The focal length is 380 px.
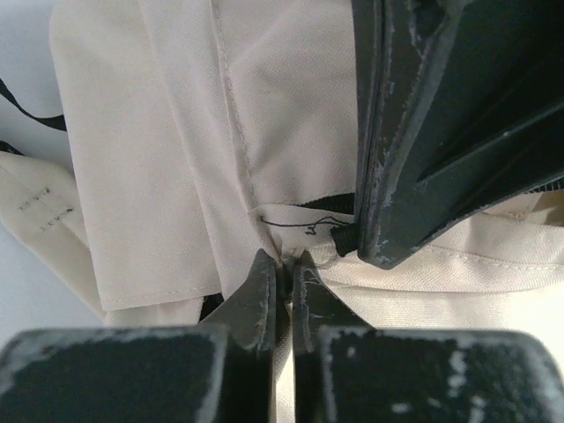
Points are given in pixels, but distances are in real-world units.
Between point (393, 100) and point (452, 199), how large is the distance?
0.039 meters

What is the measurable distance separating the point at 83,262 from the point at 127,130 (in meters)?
0.090

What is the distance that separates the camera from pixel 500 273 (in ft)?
0.571

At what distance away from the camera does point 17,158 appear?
217 millimetres

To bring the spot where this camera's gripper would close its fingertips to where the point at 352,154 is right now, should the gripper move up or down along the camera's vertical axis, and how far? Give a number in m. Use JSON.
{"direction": "up", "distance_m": 0.040}

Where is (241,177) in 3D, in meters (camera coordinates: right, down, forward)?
(-0.015, -0.013, 0.142)

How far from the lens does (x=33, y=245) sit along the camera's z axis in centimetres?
21.2

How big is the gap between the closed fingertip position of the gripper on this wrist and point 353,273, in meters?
0.031

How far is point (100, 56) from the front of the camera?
0.179 meters

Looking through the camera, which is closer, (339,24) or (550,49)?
(550,49)

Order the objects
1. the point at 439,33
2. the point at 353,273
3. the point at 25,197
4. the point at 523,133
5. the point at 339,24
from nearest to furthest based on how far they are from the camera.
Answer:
1. the point at 439,33
2. the point at 523,133
3. the point at 339,24
4. the point at 353,273
5. the point at 25,197

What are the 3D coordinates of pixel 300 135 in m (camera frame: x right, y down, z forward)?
(0.007, -0.029, 0.143)

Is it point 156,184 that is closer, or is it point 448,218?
point 448,218

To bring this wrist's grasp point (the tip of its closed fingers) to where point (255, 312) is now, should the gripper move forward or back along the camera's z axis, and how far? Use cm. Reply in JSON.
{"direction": "back", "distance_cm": 6.4}

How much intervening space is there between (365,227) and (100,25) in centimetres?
15.9

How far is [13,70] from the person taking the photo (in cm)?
24.0

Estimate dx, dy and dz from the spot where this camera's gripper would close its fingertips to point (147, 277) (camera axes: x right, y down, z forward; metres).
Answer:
(-0.060, 0.010, 0.014)

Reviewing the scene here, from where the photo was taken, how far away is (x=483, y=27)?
2.53 inches

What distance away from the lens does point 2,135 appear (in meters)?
0.233

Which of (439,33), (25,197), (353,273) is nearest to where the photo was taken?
(439,33)

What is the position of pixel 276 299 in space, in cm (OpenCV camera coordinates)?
(-0.1, 2.2, 9.5)

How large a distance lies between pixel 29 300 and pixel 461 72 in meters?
0.256

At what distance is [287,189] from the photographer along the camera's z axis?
0.143 metres

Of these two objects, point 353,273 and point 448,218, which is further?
point 353,273

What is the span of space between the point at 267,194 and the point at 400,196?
0.059 m

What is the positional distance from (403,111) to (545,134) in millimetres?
43

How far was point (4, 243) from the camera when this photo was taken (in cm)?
22.9
